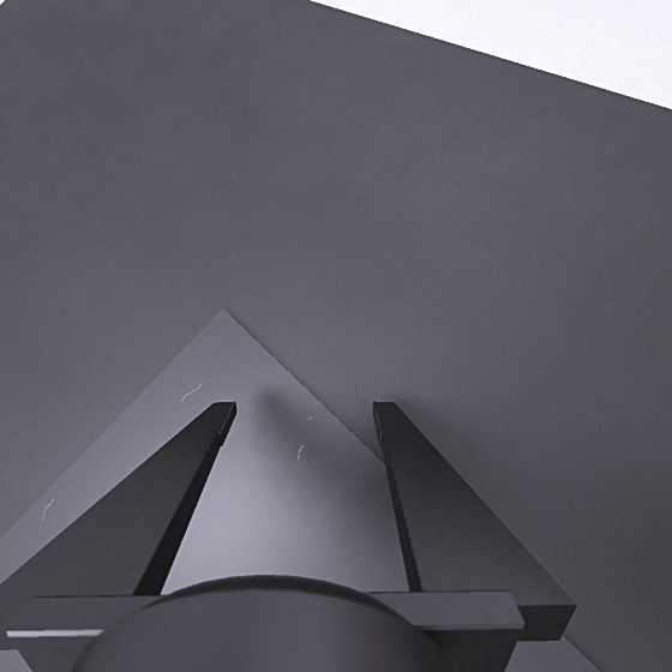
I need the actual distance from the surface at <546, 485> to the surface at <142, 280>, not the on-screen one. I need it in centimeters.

About 21.8 centimeters

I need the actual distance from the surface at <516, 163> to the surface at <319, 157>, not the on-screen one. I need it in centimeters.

About 10.4 centimeters

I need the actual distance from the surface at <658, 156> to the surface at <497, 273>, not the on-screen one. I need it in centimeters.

About 9.6 centimeters

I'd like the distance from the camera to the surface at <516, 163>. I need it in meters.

About 0.165 meters

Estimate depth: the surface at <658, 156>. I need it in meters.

About 0.154 meters

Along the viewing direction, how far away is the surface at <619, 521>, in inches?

About 4.7 inches

